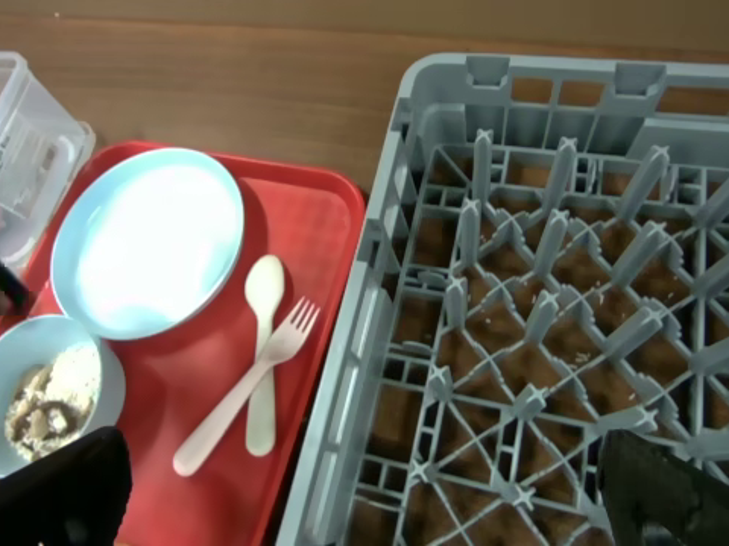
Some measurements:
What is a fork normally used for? A fork is normally used for picking up and eating food.
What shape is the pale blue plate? The plate is round.
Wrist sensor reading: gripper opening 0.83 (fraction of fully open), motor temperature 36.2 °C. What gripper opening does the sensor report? The reported gripper opening is 0.83 of fully open.
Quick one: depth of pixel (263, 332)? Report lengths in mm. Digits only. 387
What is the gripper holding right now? Nothing
